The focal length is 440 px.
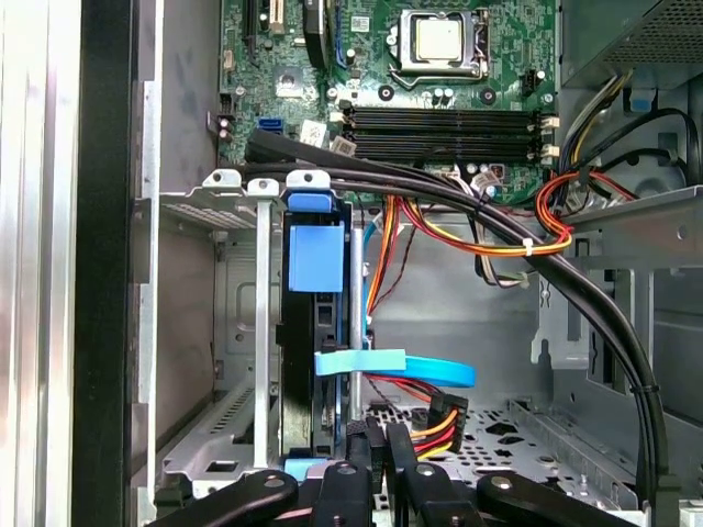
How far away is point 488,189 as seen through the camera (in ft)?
1.02

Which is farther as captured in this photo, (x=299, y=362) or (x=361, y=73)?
(x=361, y=73)

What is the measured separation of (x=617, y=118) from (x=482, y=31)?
123 millimetres

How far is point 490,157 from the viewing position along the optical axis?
311 mm

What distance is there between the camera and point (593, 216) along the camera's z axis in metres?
0.26

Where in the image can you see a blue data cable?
(395, 366)

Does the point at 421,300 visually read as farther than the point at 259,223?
Yes

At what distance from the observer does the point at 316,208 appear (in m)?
0.17

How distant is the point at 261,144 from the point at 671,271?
10.31 inches

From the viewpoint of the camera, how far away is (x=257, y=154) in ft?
0.89

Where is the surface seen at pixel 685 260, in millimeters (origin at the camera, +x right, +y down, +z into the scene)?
(152, -4, 195)

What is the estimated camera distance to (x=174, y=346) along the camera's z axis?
0.24 meters

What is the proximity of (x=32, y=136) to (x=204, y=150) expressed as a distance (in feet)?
0.51

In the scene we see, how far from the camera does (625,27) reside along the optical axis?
0.26m

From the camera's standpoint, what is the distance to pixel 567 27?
1.057ft

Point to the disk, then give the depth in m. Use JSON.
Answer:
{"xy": [316, 264], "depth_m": 0.173}

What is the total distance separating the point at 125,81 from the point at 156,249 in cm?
6.2

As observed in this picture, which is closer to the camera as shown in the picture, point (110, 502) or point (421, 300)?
point (110, 502)

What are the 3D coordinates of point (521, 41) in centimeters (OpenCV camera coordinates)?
(12.6, -17.0, 32.1)
